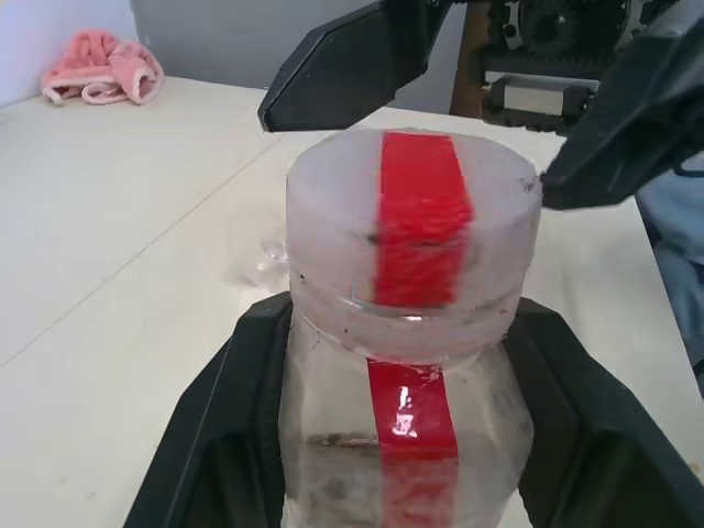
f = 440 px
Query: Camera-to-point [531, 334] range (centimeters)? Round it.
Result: 7 centimetres
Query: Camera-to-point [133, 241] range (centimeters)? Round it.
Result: 36 centimetres
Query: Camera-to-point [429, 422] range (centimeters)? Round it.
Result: 6 centimetres
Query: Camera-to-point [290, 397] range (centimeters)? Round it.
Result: 7 centimetres
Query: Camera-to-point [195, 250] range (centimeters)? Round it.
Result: 35 centimetres
